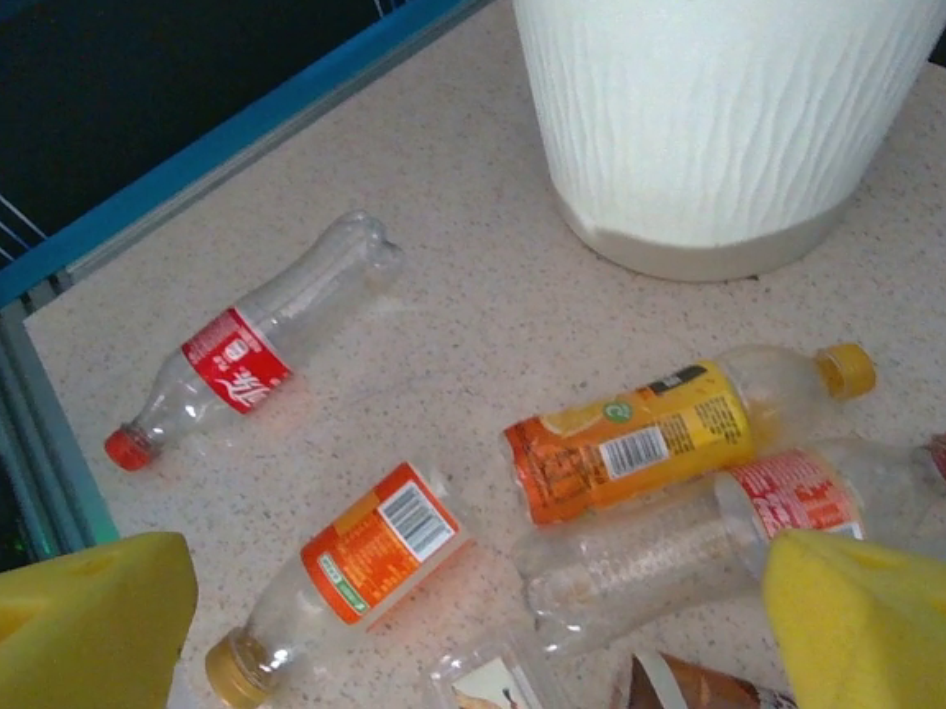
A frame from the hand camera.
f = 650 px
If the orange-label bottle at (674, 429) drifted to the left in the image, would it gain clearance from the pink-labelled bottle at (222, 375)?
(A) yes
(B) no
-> B
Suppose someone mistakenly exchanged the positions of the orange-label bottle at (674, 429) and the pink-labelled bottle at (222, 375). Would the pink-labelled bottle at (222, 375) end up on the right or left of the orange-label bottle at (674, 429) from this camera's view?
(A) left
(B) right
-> B
